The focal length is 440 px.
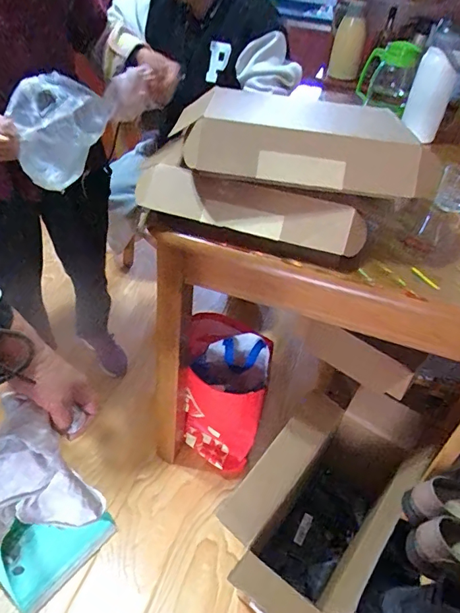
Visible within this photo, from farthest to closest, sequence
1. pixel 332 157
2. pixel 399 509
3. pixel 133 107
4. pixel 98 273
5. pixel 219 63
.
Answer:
1. pixel 98 273
2. pixel 219 63
3. pixel 133 107
4. pixel 399 509
5. pixel 332 157

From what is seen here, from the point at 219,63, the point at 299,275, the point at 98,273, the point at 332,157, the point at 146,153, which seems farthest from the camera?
the point at 146,153

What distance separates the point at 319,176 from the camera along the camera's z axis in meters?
0.68

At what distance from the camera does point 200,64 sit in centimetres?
112.5

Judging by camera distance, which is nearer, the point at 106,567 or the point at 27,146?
the point at 27,146

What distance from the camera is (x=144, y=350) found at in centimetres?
170.6

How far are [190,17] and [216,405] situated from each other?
97.9cm

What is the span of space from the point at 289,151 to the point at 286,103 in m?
0.40

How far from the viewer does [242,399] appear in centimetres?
105.1

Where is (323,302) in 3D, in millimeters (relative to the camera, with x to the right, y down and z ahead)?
(160, -6, 756)

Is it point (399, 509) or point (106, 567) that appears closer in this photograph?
point (399, 509)

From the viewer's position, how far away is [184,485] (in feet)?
3.86

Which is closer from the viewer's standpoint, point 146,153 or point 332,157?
point 332,157

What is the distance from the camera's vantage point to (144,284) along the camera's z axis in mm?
1700

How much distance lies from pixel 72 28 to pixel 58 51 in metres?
0.05

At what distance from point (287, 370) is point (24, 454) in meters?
1.13

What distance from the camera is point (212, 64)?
3.574ft

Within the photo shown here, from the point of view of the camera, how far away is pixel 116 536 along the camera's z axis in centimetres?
106.1

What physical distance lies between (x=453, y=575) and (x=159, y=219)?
696 millimetres

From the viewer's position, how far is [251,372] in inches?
44.90

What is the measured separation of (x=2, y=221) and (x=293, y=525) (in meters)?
0.97

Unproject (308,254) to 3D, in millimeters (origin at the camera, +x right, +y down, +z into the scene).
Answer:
(126, -84, 714)

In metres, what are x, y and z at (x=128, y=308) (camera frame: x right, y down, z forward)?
(-0.398, 0.009, 1.735)
